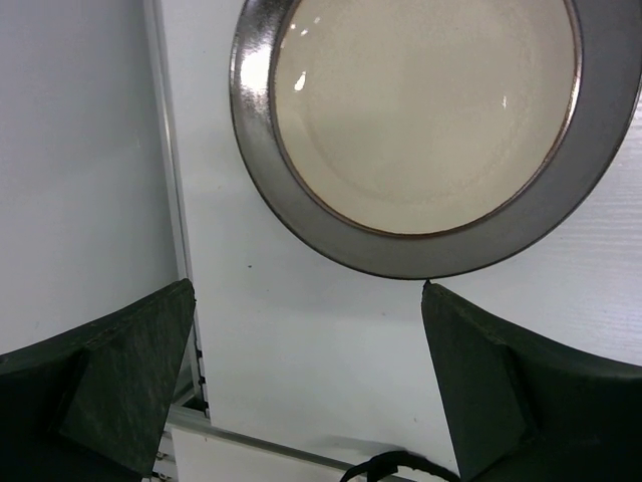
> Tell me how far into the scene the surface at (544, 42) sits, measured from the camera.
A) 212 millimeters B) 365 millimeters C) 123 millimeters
A) 212 millimeters
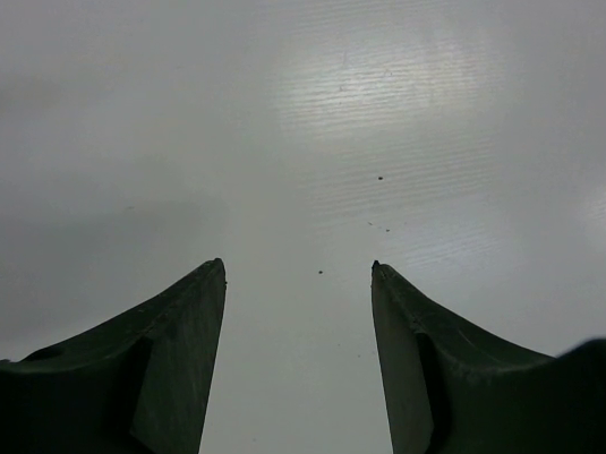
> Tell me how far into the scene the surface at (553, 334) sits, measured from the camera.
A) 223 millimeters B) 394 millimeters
B) 394 millimeters
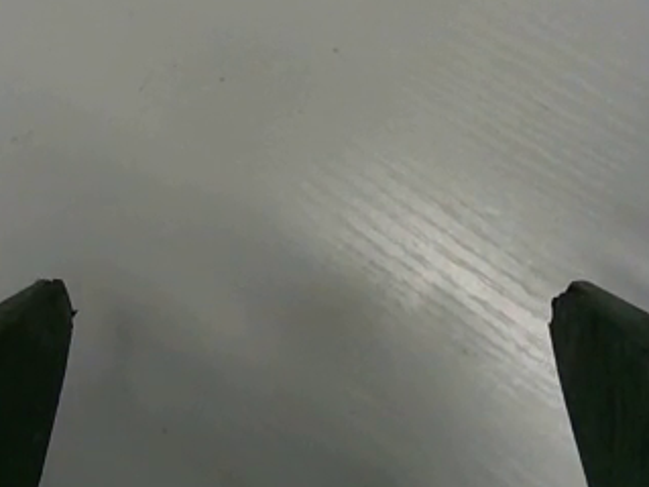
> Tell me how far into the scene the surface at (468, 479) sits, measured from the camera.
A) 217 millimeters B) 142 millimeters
A) 217 millimeters
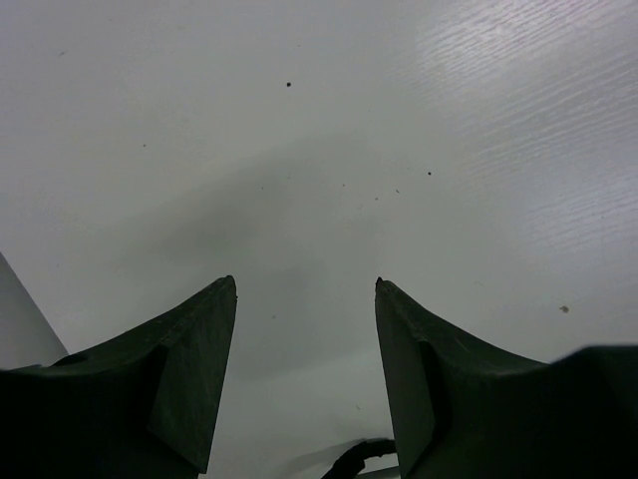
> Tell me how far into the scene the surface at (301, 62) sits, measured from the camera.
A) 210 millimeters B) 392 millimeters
A) 210 millimeters
